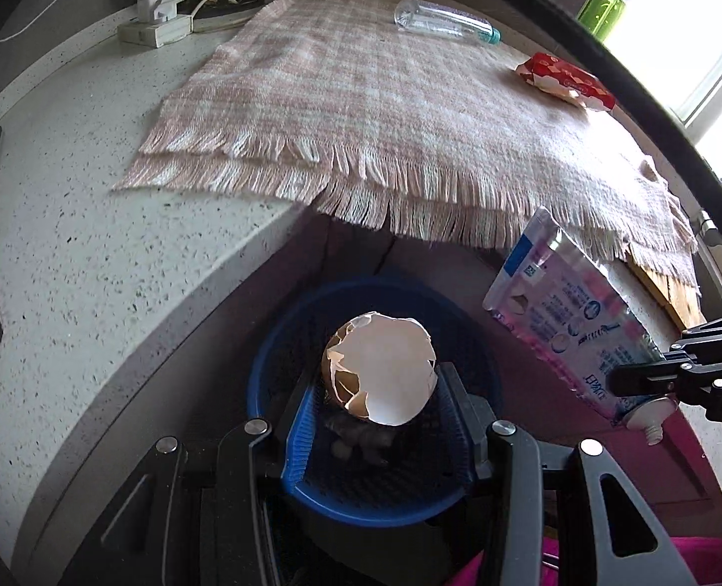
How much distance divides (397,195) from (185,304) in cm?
13.0

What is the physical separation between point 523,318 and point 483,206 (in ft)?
0.257

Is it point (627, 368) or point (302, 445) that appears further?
point (627, 368)

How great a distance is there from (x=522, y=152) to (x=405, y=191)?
0.366 ft

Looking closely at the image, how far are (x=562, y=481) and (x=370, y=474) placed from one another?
41.6 cm

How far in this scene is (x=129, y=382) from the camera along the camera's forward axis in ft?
0.370

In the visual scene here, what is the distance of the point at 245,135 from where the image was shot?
15.8 centimetres

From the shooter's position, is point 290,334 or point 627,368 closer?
point 627,368

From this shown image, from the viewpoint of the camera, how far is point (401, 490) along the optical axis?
0.301 m

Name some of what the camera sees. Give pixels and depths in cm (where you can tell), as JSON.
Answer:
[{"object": "eggshell", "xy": [380, 370], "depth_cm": 10.5}, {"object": "speckled counter", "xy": [77, 255]}, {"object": "blue bin", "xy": [272, 375], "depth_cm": 29.2}, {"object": "clear bottle", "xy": [440, 20]}, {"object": "white power strip", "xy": [152, 28]}, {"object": "red wrapper", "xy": [565, 79], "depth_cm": 26.0}]

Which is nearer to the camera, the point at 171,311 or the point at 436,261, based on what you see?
the point at 171,311

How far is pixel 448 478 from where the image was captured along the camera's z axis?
272mm

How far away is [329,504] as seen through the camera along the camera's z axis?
224mm

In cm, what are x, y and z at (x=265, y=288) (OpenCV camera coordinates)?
(-7.8, -0.4, 24.4)

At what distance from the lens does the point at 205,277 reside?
0.412ft

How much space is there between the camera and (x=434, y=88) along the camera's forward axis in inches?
8.81

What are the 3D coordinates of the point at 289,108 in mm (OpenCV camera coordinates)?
(-48, -119, 170)

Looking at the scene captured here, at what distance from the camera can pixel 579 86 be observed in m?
0.259
